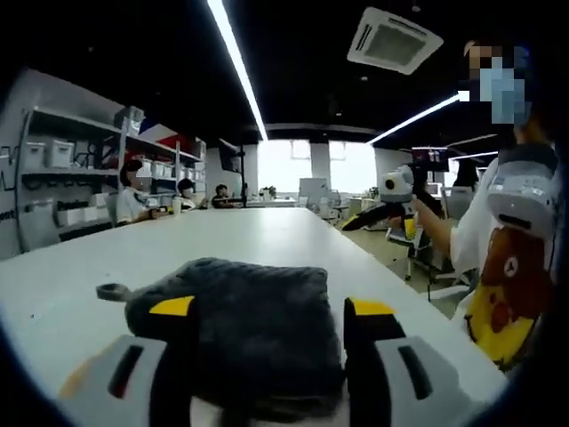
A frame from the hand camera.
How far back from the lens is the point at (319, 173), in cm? 622.6cm
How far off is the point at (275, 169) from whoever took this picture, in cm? 634.5cm
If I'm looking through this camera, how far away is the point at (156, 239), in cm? 58.5cm
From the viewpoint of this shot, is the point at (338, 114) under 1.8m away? no
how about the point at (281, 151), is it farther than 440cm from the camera yes
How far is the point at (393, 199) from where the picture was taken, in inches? 14.4in
